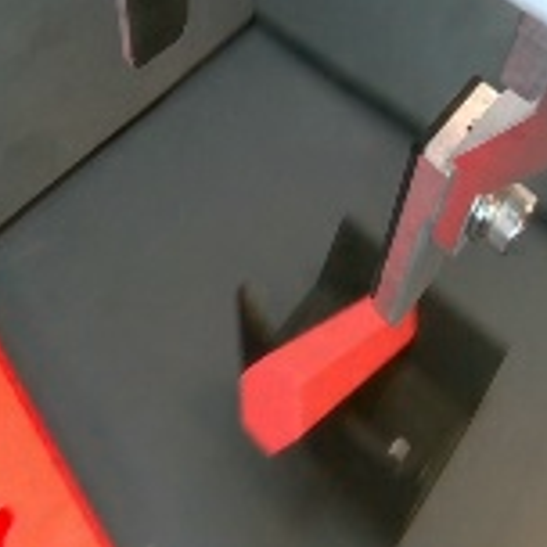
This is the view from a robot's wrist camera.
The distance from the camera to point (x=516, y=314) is 398 mm.
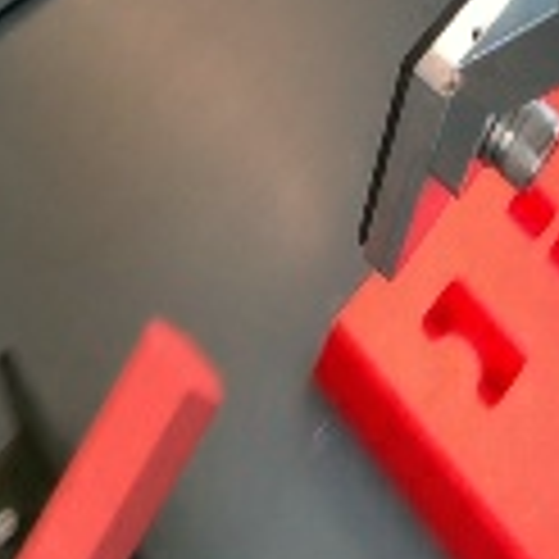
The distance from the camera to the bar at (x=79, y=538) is 238 mm.
